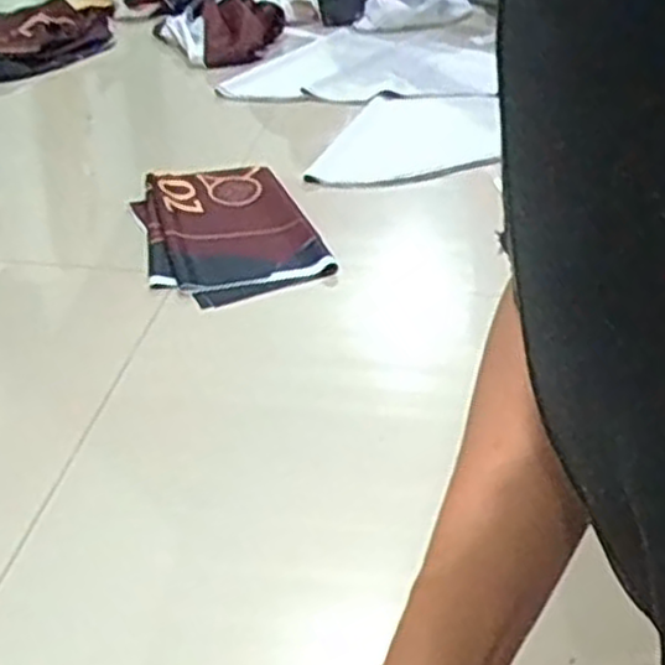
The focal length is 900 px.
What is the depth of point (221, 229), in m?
0.90
